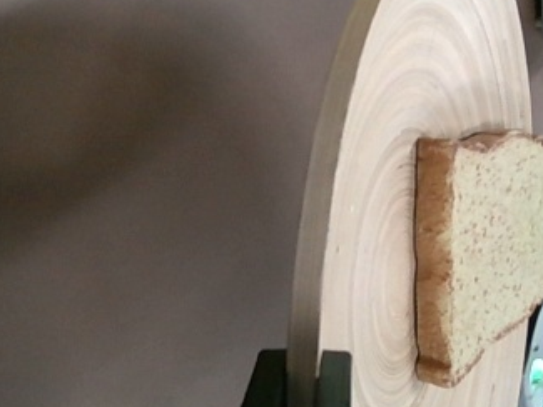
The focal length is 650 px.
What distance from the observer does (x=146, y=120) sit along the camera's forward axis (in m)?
0.317

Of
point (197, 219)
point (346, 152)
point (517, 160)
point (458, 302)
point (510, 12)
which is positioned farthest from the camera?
point (197, 219)

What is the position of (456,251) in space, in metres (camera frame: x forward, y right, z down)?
(0.234, 0.068, 0.018)

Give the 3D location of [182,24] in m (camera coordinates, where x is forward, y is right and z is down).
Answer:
(0.325, -0.044, -0.090)

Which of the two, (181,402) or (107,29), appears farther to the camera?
(181,402)

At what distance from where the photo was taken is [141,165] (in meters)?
0.320

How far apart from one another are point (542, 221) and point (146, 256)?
0.191 meters

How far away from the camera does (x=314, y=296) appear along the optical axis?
14.7 centimetres

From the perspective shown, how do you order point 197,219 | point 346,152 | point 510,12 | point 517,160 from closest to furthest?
point 346,152 → point 517,160 → point 510,12 → point 197,219

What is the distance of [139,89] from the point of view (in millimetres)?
311

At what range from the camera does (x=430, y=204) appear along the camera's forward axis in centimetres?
23.5

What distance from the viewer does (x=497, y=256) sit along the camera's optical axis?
10.16 inches

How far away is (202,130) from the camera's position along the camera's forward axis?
349mm

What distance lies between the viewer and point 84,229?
0.301 meters

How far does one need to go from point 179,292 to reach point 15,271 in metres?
0.096

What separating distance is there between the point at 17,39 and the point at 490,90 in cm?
20.2

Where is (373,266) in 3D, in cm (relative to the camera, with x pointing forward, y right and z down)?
(21.7, 3.4, 2.1)

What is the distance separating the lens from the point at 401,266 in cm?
23.5

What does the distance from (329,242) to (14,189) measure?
0.170 meters

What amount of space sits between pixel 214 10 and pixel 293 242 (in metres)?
0.162

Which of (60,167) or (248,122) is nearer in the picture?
(60,167)

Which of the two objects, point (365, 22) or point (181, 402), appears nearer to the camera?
point (365, 22)

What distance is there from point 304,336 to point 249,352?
0.272m
